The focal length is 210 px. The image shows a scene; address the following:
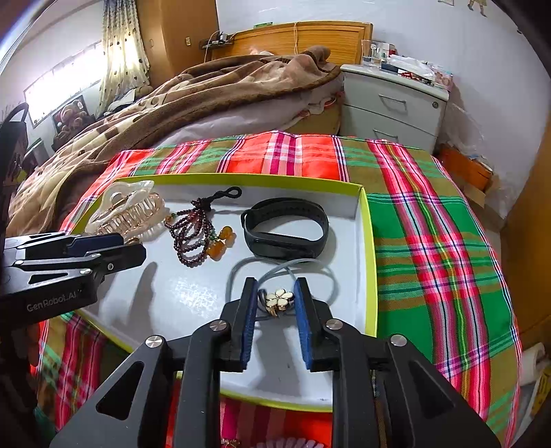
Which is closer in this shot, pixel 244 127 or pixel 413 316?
pixel 413 316

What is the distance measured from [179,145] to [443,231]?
1.226ft

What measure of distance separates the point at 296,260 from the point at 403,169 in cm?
18.9

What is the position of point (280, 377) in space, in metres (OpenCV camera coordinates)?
(0.004, 0.083, 0.099)

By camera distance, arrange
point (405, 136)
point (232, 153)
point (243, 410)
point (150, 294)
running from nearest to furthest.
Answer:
1. point (243, 410)
2. point (150, 294)
3. point (232, 153)
4. point (405, 136)

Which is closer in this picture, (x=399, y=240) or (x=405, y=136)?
(x=399, y=240)

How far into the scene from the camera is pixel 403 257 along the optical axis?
0.145 m

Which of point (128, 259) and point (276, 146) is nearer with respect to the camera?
point (128, 259)

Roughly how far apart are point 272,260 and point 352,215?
3.06 inches

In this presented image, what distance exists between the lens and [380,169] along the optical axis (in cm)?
21.8

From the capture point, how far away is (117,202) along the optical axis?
0.168 metres

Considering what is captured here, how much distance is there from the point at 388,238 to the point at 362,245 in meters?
0.042

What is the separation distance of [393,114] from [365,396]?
0.804 metres

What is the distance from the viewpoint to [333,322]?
77 mm

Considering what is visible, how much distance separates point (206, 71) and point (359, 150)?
1.294 m

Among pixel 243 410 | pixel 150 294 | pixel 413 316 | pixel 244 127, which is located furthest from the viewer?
pixel 244 127

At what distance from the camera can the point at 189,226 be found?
0.176m

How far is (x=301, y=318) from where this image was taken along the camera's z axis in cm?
8.7

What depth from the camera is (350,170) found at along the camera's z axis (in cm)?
21.8

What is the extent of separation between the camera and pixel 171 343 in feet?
0.217

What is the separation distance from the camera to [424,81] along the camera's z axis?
0.457 meters

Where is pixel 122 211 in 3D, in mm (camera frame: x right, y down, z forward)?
(-139, -18, 157)

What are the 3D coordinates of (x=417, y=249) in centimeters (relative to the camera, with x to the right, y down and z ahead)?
(11.9, 1.5, 14.7)
